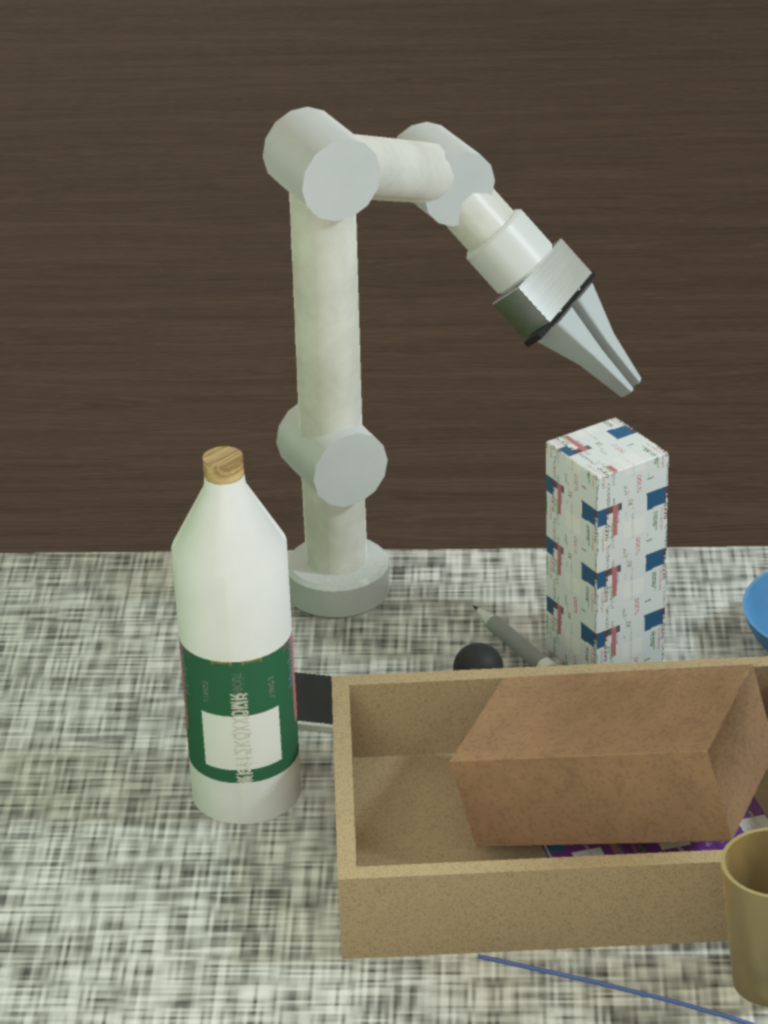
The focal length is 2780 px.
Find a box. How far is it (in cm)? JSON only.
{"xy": [614, 757], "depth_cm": 206.1}
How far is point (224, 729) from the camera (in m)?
2.15
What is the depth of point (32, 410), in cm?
415.3
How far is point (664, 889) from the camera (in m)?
2.03
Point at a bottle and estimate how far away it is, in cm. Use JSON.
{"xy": [236, 649], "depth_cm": 211.5}
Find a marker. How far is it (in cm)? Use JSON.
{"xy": [514, 639], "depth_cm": 238.7}
